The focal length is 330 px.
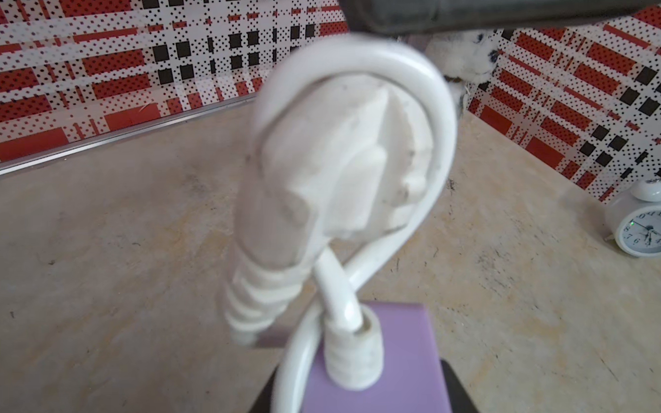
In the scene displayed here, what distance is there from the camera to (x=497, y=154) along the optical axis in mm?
550

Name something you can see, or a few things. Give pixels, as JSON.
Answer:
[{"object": "white plug", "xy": [343, 155]}]

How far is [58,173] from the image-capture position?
1.337 ft

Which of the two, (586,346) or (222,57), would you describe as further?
(222,57)

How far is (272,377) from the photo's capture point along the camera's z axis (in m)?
0.088

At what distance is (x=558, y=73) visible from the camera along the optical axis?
54.4cm

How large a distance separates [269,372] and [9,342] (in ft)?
0.681

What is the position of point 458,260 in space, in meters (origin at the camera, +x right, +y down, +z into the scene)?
(0.159, 0.062, 0.399)

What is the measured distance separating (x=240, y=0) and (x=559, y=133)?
1.944 feet

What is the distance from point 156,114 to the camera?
52.3 cm

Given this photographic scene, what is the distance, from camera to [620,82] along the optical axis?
482mm

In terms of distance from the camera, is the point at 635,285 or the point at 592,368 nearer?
the point at 592,368

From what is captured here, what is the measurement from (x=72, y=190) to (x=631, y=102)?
0.784m

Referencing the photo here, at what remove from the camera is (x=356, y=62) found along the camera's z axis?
57 millimetres

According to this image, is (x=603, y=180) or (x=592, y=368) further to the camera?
(x=603, y=180)

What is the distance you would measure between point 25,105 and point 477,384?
1.904ft

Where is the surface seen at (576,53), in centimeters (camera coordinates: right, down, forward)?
(41.6, -24.1, 51.1)

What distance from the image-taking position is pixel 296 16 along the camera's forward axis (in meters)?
0.566
